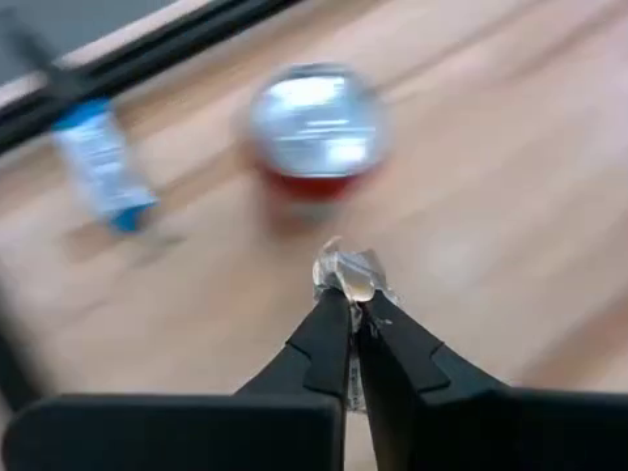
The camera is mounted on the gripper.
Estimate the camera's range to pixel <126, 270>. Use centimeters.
Maybe 28.7 cm.
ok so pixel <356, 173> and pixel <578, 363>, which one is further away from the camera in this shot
That's pixel <578, 363>.
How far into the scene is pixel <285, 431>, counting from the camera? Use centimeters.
3.4 cm, roughly.
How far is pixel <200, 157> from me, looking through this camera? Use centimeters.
30.2 cm from the camera.
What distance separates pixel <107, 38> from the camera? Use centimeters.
Looks like 29.8 cm.
